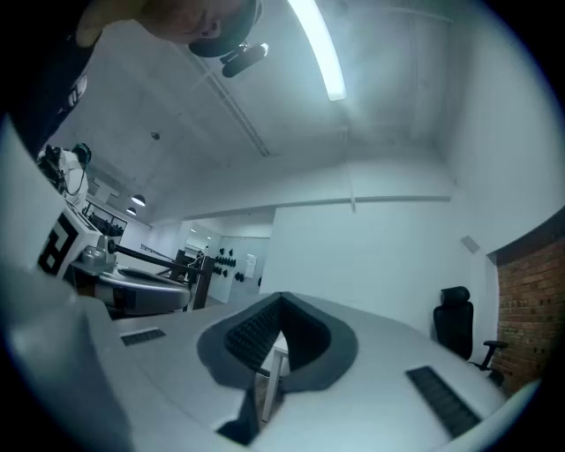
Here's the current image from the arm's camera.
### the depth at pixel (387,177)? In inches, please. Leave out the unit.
52.1

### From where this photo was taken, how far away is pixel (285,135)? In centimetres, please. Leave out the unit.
212.9

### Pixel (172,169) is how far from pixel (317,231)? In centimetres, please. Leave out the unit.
487.1

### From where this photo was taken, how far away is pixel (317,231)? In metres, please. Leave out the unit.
1.488

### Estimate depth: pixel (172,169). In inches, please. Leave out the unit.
135.7

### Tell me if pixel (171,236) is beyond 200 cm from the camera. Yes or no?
Yes

